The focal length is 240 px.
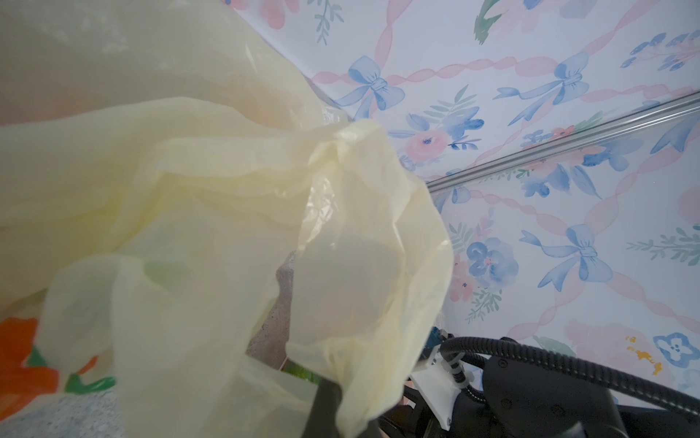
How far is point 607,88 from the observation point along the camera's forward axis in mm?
546

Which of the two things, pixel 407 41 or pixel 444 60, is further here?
pixel 444 60

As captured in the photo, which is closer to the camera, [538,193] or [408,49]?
[408,49]

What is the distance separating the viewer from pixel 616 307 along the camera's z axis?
59.7 centimetres

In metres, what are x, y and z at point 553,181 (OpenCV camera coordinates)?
(0.617, -0.115, 0.720)

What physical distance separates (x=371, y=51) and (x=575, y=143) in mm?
662

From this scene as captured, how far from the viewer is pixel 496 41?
42.7 centimetres

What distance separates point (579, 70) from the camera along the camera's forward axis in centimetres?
49.9

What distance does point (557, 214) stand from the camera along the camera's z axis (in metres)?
0.702

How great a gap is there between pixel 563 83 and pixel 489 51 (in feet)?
0.734

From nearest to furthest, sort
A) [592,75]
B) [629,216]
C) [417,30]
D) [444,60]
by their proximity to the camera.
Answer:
1. [417,30]
2. [444,60]
3. [592,75]
4. [629,216]

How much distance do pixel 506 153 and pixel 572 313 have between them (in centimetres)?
45.3

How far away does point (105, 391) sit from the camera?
0.163 m

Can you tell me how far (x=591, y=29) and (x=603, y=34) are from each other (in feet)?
0.097

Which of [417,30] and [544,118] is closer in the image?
[417,30]

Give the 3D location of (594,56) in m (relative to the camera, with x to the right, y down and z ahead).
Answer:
(0.479, -0.300, 0.470)

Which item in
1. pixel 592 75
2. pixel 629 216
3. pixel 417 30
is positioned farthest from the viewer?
pixel 629 216

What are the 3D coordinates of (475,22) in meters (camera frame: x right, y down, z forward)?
(0.212, -0.304, 0.396)

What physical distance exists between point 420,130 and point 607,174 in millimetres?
518

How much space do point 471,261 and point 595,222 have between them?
321 mm

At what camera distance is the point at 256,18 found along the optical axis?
0.357 m

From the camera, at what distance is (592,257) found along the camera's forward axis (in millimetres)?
641

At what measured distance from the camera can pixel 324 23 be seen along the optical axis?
37.3 cm
